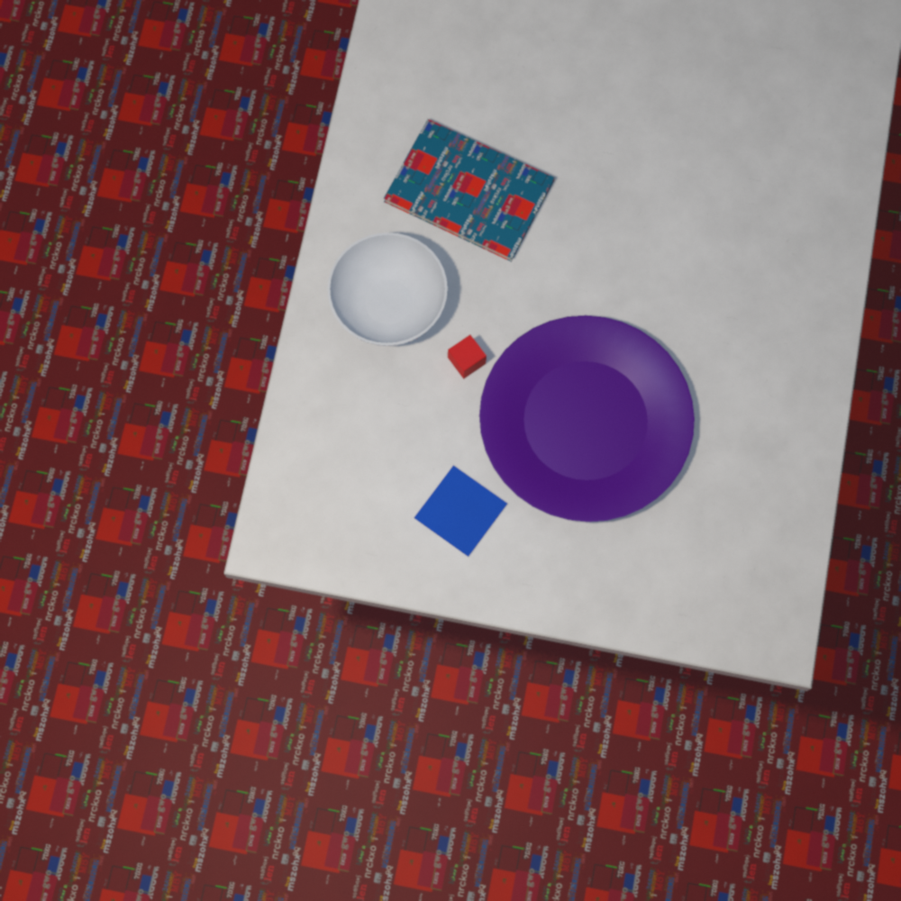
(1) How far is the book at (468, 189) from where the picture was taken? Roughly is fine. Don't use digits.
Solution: two hundred eighteen centimetres
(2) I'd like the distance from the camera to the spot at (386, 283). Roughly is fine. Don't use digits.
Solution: two hundred fifteen centimetres
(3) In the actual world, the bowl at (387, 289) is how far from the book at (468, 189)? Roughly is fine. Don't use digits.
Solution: seventeen centimetres
